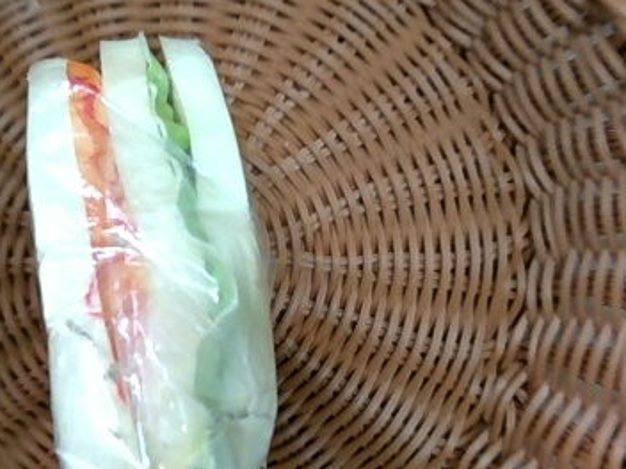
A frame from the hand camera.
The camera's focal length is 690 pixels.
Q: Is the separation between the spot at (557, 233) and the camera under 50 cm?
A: Yes
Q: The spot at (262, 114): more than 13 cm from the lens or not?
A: Yes
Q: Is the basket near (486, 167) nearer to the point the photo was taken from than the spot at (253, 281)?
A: No
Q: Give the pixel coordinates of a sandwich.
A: (146, 343)
